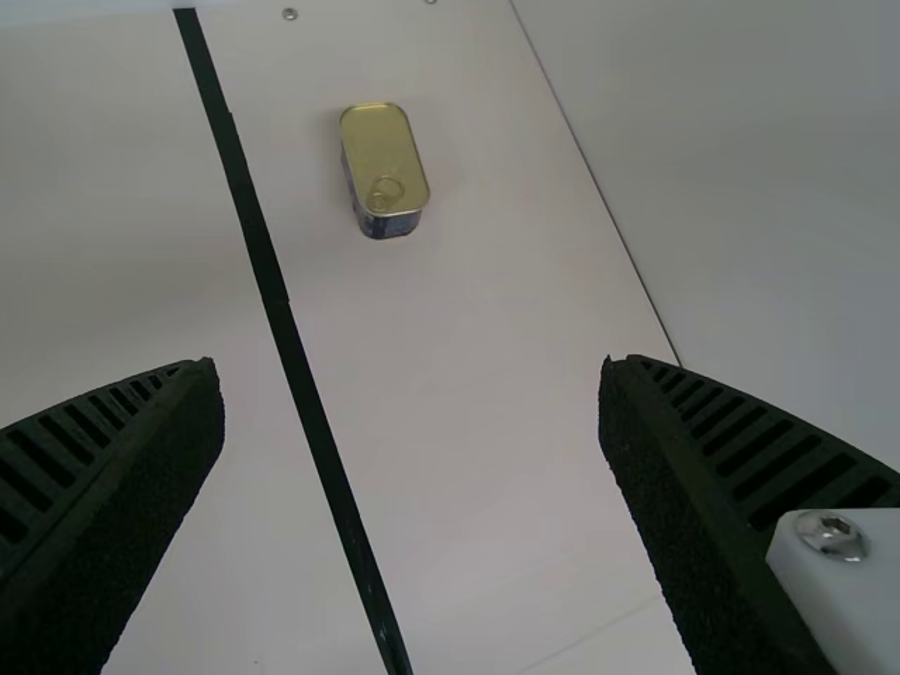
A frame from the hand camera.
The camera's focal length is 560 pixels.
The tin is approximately 2.3 inches in width.
